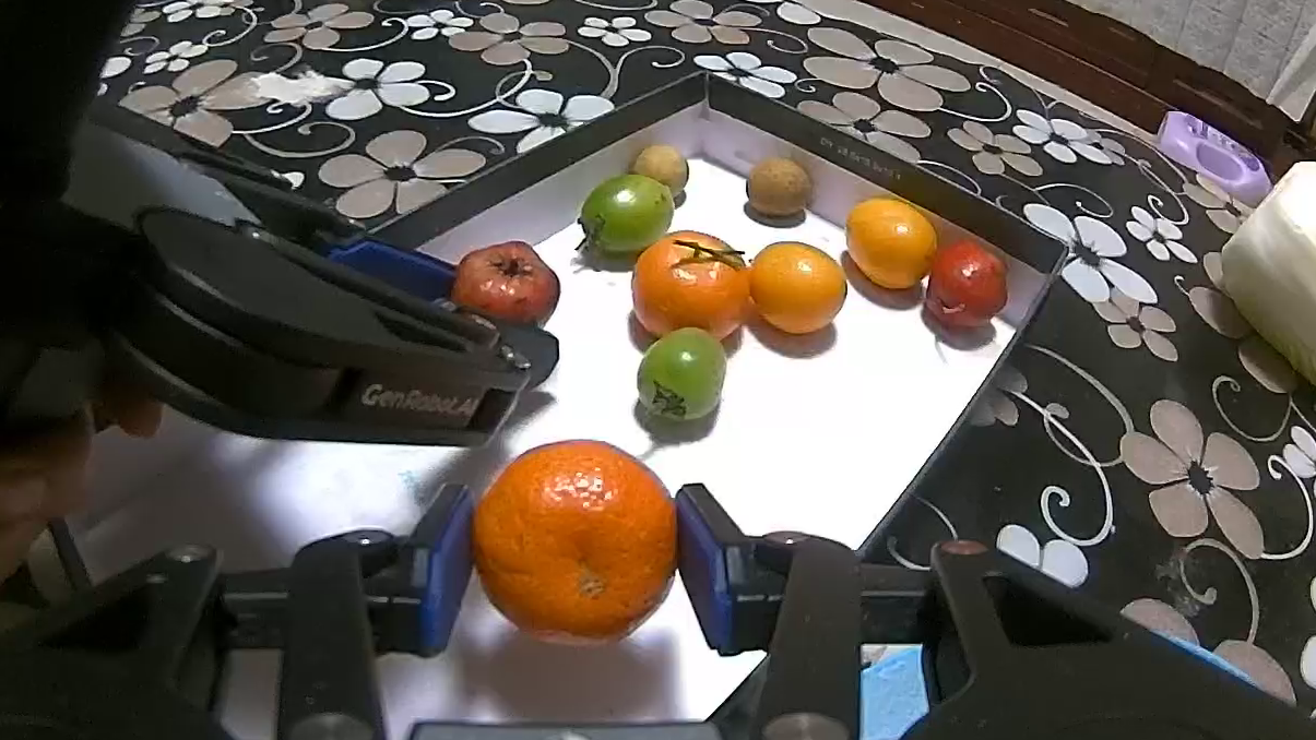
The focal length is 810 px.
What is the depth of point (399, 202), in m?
0.342
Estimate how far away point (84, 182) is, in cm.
10.9
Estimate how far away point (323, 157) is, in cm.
36.8
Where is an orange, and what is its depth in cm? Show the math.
Location: (578, 527)
Opposite edges: (574, 441), (574, 640)
Apparent size = 640 - 441 = 199 px
Real size ~ 3.5 cm
Depth = focal length * real size / apparent size = 810 * 3.5 / 199 = 14.2 cm
